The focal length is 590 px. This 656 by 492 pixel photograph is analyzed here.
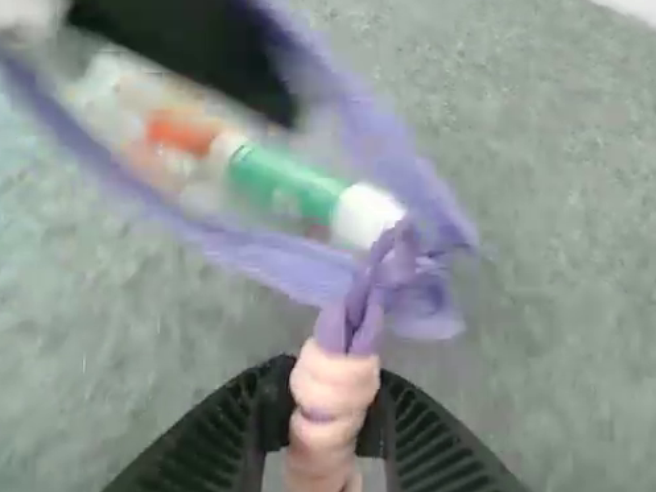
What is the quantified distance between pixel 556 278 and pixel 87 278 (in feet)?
0.748

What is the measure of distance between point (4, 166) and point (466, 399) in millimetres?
258

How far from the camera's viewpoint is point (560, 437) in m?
0.256

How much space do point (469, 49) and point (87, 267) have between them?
25.3 cm

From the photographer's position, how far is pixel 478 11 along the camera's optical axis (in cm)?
38.5

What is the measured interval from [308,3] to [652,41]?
22.2 centimetres

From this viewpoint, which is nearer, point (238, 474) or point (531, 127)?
point (238, 474)

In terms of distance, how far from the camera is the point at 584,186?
1.052 feet

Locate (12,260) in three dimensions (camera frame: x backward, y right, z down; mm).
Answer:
(-293, -149, 7)

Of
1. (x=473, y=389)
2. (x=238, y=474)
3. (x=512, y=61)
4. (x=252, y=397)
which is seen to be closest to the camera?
(x=238, y=474)

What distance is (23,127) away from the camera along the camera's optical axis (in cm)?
33.1

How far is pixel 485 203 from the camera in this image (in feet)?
1.031

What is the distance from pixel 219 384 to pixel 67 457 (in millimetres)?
66

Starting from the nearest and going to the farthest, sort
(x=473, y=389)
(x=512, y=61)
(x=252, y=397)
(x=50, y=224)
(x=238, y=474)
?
(x=238, y=474), (x=252, y=397), (x=473, y=389), (x=50, y=224), (x=512, y=61)

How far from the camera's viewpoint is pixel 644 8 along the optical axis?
1.282ft

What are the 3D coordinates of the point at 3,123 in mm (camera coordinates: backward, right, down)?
(-332, -172, -65)

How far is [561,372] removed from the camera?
270 mm

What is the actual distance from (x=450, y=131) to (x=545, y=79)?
0.244 feet

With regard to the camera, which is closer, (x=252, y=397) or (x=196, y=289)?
(x=252, y=397)

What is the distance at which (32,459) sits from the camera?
251 mm

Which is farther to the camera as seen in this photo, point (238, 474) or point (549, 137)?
point (549, 137)

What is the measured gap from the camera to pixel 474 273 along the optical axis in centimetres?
29.4

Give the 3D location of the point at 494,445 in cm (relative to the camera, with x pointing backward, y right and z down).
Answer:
(-25.4, 7.2, 8.7)
